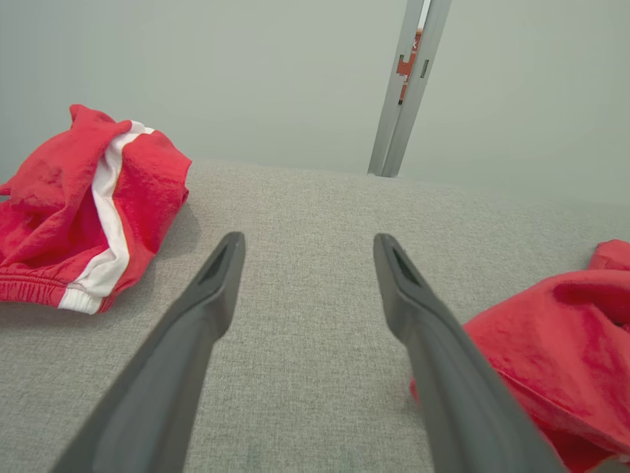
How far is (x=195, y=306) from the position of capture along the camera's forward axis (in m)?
0.076

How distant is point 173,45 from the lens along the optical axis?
59.5 cm

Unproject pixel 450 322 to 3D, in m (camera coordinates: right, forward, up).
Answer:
(0.030, 0.074, -0.019)

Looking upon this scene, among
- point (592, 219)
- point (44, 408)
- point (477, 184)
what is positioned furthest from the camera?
point (477, 184)

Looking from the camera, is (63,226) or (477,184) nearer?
(63,226)

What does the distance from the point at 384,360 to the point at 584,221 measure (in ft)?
1.248

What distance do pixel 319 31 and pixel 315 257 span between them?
1.695ft

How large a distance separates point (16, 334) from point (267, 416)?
0.171 metres

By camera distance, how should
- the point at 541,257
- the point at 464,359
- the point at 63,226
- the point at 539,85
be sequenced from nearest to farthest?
1. the point at 464,359
2. the point at 63,226
3. the point at 541,257
4. the point at 539,85

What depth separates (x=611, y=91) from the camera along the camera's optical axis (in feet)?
2.227

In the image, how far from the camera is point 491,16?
1.948ft

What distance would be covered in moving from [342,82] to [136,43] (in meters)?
0.413

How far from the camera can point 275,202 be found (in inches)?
13.75

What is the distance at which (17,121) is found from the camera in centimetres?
65.7

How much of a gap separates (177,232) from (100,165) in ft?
0.291

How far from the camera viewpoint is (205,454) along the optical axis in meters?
0.162

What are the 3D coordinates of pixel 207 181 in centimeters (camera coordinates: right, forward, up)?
(-12.9, 37.9, 6.6)

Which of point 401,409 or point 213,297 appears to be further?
point 401,409

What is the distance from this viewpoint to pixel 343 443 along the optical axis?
6.90 inches

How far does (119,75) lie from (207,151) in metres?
0.228

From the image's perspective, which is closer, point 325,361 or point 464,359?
point 464,359

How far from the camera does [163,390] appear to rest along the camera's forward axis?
0.060 m

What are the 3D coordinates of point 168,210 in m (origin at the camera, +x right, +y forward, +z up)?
(-0.111, 0.238, 0.020)
